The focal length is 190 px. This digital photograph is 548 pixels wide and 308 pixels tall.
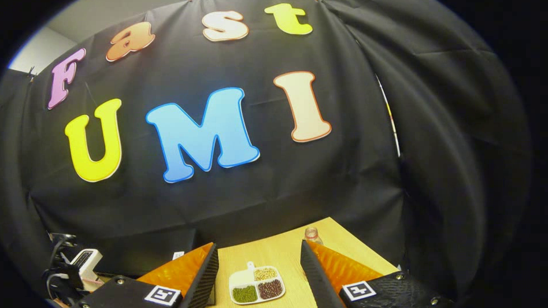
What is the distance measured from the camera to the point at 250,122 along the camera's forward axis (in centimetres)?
62.4

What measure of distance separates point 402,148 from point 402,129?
0.096 metres

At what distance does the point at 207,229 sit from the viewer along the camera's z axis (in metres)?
0.609

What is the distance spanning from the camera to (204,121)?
1.898 feet

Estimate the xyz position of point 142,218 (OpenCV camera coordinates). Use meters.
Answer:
(-0.496, 0.270, 0.532)

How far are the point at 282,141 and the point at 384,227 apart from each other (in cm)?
71.7

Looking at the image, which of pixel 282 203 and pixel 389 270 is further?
pixel 282 203

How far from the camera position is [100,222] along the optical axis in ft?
1.480

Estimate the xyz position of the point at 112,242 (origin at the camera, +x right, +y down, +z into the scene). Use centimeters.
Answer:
(-65.8, 40.5, 45.2)

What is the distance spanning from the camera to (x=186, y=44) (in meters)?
0.533

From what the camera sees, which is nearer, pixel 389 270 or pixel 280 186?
pixel 389 270

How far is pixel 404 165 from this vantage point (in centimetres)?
70.7

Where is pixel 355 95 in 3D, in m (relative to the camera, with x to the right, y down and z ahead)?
(0.347, -0.284, 0.693)

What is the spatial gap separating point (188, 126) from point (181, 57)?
1.025ft

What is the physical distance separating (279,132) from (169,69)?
488mm

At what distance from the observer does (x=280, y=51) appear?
2.068 feet

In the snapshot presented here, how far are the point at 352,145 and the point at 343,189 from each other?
0.719 feet

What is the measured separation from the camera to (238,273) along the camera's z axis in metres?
0.457

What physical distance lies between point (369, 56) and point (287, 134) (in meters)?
0.590

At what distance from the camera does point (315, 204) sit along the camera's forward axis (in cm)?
73.0

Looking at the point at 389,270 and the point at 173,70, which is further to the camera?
the point at 173,70
